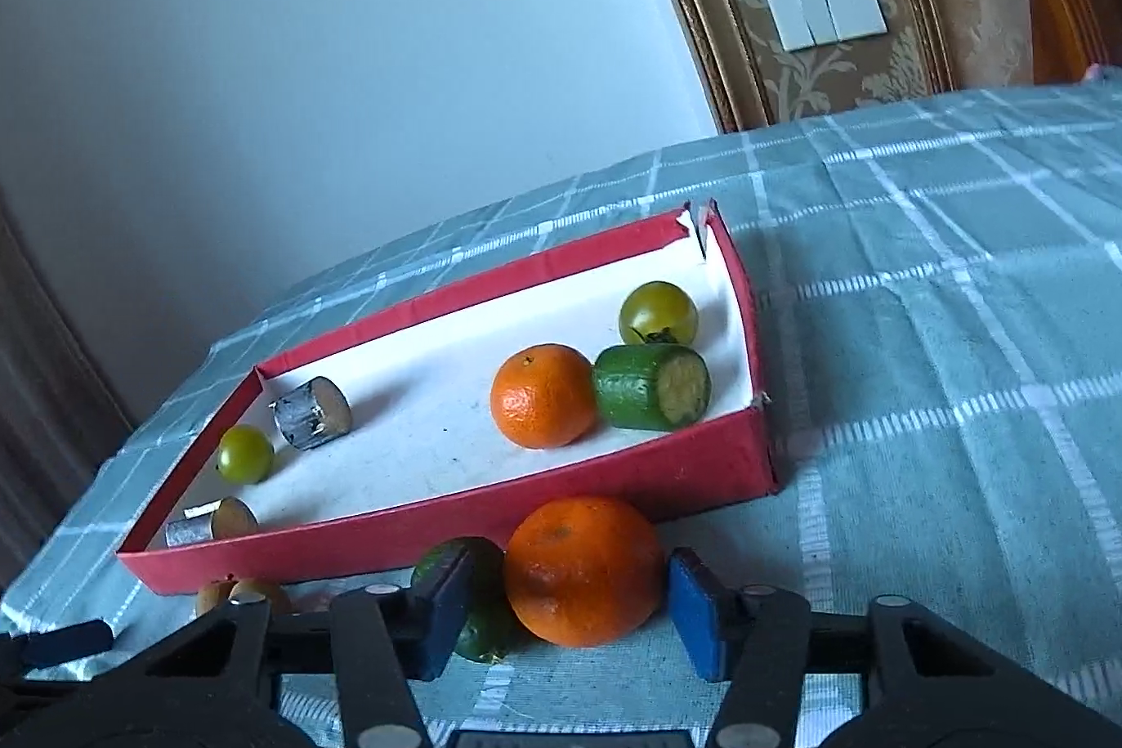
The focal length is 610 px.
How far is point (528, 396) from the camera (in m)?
0.225
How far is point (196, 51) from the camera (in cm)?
69.3
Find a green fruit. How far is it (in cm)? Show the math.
Position in the image: (659, 311)
Edges: (620, 311), (697, 314)
Span in pixels = √((697 − 620)² + (314 − 311)²) = 77 px
True span ≈ 3.2 cm
Depth = focal length × true span ÷ span in pixels = 610 × 3.2 ÷ 77 = 25.4 cm
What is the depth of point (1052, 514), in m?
0.128
